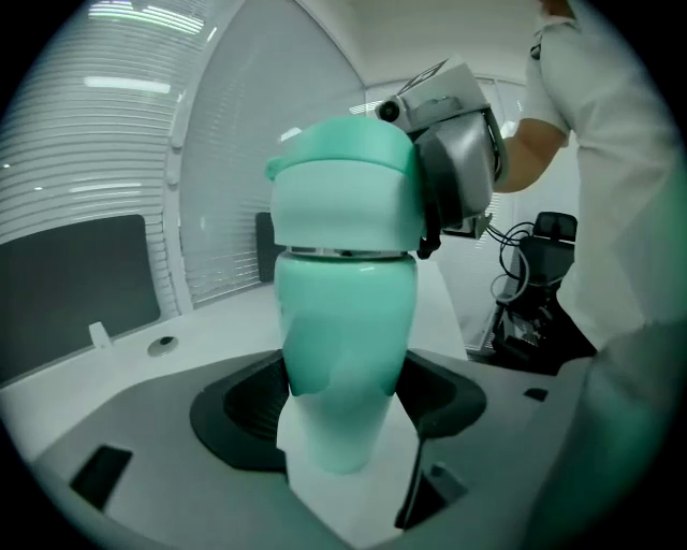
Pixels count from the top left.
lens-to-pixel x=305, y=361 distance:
60 millimeters
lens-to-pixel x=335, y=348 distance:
54 millimeters
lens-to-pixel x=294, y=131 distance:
551 millimeters
